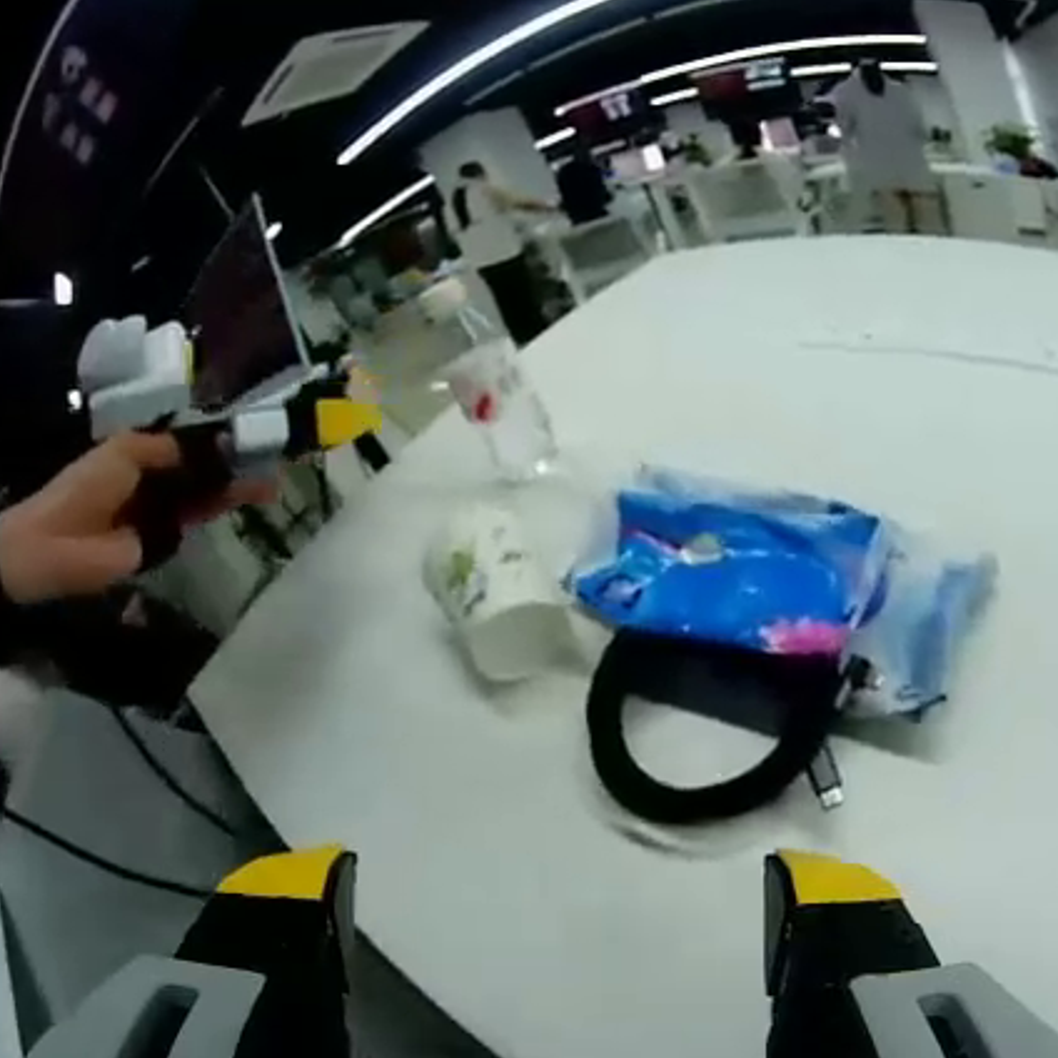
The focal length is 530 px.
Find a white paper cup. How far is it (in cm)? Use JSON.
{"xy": [485, 577], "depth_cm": 26.8}
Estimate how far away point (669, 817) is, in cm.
19.3
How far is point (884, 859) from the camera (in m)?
0.152
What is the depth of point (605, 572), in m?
0.252
